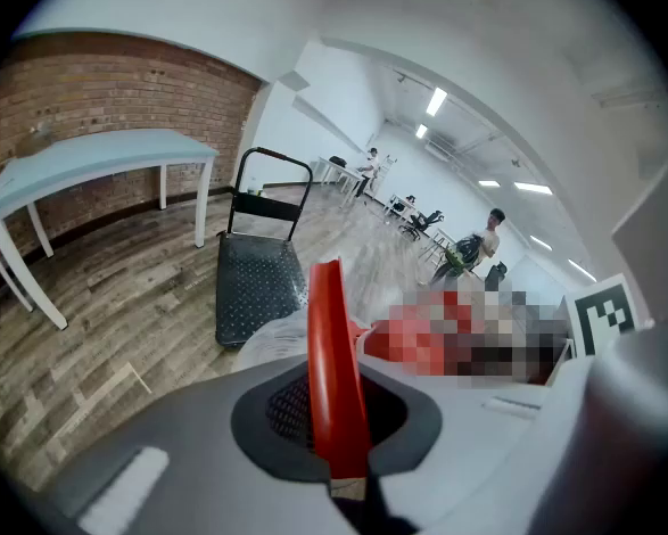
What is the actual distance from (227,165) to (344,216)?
212.9 cm

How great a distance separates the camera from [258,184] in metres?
2.033

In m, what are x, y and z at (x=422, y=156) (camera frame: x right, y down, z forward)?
(3.234, -4.000, 5.194)

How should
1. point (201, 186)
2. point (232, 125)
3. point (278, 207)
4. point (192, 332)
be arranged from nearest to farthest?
1. point (192, 332)
2. point (201, 186)
3. point (278, 207)
4. point (232, 125)

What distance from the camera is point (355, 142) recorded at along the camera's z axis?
4.300 meters

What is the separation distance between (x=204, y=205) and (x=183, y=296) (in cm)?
60.6

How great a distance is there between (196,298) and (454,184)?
7.485m

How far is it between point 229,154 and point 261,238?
124.9cm

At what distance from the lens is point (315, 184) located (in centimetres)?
408.5

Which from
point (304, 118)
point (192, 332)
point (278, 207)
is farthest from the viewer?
point (304, 118)

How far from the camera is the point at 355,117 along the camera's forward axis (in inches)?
130.49

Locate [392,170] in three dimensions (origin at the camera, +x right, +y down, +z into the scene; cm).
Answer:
(217.7, -361.5, 572.3)

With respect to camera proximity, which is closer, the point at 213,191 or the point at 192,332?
the point at 192,332

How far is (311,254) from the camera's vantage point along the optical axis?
1.761 meters

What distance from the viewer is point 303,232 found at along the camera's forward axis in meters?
2.009

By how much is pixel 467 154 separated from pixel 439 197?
1.789 meters

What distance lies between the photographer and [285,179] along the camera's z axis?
2.840 metres

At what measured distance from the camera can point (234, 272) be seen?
93.3cm

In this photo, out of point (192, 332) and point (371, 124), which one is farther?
point (371, 124)

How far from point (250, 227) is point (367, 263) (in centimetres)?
144.9

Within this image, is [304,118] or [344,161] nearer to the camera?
[304,118]

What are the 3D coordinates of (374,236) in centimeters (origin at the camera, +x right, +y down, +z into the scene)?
(78.2, -59.7, 319.8)

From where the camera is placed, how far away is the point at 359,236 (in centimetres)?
278.1
